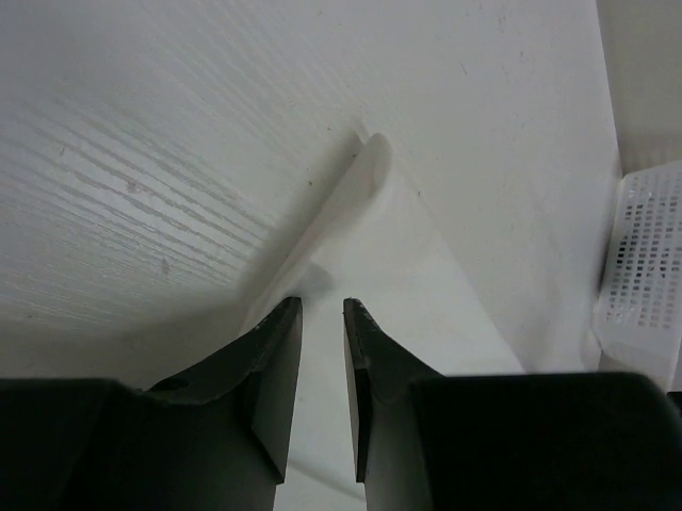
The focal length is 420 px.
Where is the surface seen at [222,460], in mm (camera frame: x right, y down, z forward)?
(-17, 30, 62)

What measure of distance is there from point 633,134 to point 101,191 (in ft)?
2.546

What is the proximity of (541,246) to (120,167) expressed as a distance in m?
0.379

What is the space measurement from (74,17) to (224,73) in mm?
41

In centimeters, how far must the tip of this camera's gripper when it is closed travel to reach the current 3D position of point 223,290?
3.5

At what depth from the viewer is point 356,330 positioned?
0.109 metres

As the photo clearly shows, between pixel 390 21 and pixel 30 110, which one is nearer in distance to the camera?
pixel 30 110

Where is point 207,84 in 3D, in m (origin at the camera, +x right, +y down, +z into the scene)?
(-0.038, -0.053, 0.124)

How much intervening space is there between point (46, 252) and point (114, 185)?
23 millimetres

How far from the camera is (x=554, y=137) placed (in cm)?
38.6

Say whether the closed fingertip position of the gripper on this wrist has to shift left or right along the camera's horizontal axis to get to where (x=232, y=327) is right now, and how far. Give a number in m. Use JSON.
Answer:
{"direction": "left", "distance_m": 0.029}

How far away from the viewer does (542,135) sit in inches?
14.24

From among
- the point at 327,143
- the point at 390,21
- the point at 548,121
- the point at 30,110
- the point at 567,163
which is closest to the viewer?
the point at 30,110

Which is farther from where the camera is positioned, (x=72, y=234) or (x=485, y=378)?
(x=72, y=234)

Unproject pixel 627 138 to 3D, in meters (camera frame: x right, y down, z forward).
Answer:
(0.468, -0.195, 0.654)

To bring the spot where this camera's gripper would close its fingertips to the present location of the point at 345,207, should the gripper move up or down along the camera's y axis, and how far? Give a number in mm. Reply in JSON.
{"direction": "up", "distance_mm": 38}

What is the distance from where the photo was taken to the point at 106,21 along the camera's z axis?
0.336 feet

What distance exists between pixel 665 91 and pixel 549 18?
0.344 metres

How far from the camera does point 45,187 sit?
9.7 cm

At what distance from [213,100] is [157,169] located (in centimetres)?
2.9

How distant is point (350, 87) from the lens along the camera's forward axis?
0.561 feet

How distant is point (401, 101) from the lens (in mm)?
199

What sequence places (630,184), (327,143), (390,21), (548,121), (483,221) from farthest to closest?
(630,184), (548,121), (483,221), (390,21), (327,143)

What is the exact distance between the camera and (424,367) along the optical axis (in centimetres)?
8.6

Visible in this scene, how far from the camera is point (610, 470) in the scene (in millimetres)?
29

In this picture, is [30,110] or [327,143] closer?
[30,110]

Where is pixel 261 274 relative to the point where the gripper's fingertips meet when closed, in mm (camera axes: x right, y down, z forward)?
(-21, -12, -2)
